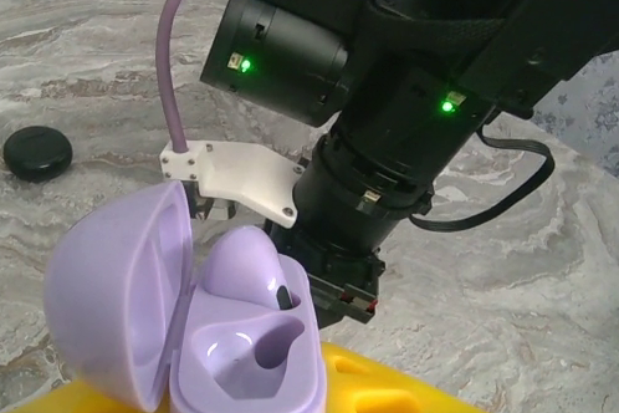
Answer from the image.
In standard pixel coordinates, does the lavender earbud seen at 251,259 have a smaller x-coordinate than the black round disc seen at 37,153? No
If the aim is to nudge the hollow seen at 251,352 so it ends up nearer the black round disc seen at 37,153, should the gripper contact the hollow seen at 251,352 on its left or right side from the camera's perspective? Right
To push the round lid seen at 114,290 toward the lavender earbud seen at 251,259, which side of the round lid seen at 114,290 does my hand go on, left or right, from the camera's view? Left
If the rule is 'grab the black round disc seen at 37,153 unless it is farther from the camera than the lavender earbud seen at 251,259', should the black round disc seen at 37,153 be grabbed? No
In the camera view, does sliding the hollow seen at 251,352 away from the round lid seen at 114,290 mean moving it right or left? Right
